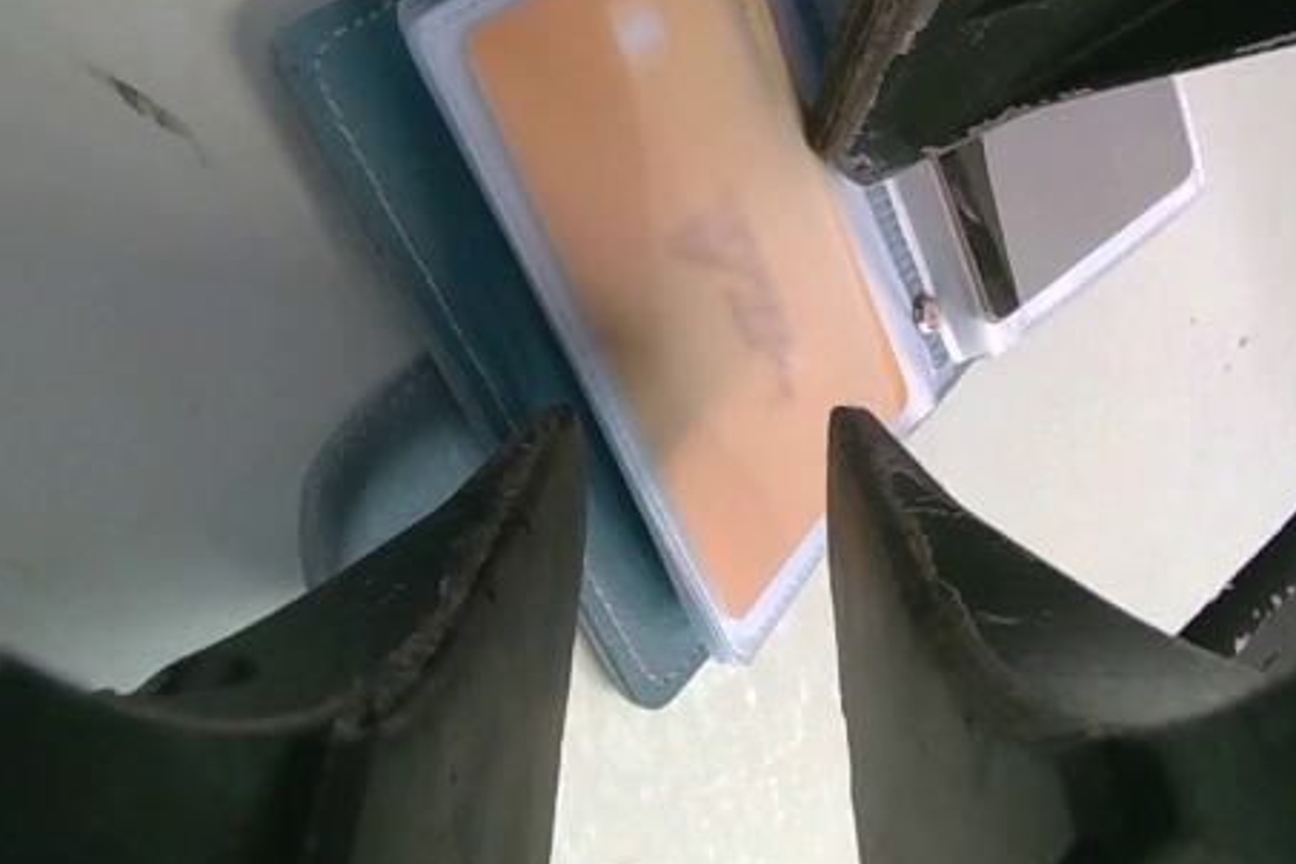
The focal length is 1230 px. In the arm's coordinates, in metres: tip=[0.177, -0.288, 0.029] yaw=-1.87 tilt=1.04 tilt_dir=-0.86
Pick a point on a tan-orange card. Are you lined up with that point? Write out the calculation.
Tan-orange card: pixel (630, 70)
Where the gripper would land if lowered vertically: (644, 422)
Offset right in the image ≈ -0.001 m
Offset up in the image ≈ 0.045 m
Image right, in the arm's axes = (cos(yaw), sin(yaw)) = (cos(-1.87), sin(-1.87)) = (-0.295, -0.956)
Image up, in the arm's axes = (-sin(yaw), cos(yaw)) = (0.956, -0.295)
Move = offset right * image right + offset up * image up = -0.001 * (-0.295, -0.956) + 0.045 * (0.956, -0.295) = (0.043, -0.012) m
Goal = tip + move = (0.177, -0.288) + (0.043, -0.012) = (0.220, -0.300) m
Distance to move = sqrt(0.043^2 + (-0.012)^2) = 0.045 m
Lined up (within 0.02 m)? 0.045 >= 0.02, so no
